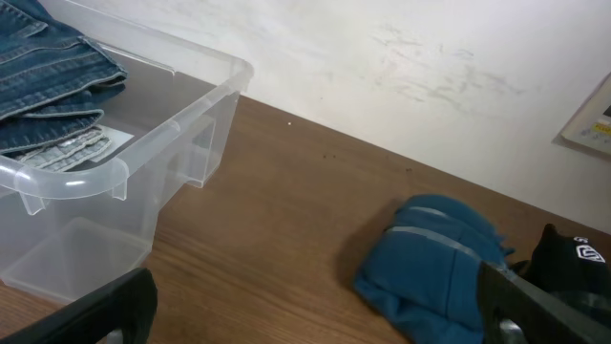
Prompt: The jeans at (60, 75) left of the gripper?
Options: Yes | No
Response: Yes

Prompt: Project the fingertip-to-jeans at (60, 75) vector onto the approach axis: how long is it?
Options: 16 cm | 25 cm
Response: 25 cm

Prompt: Robot, how far up or down in your own frame do you need to shift to line up with the jeans at (60, 75)?
Options: 3 cm down | 3 cm up
Response: 3 cm up

